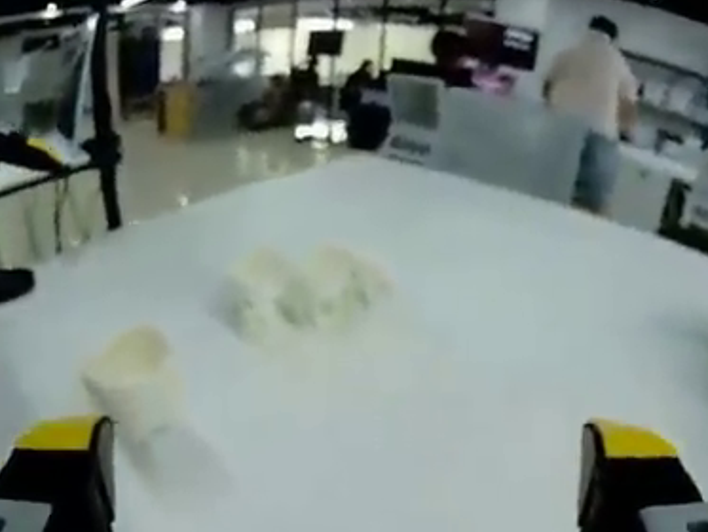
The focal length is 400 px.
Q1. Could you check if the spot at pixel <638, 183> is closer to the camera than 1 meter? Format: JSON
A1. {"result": false}

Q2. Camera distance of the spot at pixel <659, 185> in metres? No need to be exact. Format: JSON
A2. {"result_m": 2.1}

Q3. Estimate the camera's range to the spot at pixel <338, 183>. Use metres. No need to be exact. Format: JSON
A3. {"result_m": 1.0}

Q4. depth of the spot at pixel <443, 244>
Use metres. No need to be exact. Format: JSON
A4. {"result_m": 0.7}

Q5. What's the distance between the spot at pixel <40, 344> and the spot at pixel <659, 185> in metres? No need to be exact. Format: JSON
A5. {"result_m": 3.0}

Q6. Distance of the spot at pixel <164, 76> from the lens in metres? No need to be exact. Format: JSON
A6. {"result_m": 5.2}

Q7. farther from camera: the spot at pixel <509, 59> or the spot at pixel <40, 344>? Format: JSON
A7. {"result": "spot at pixel <509, 59>"}

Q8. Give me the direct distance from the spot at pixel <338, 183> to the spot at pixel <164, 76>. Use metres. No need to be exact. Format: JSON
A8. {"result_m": 5.7}

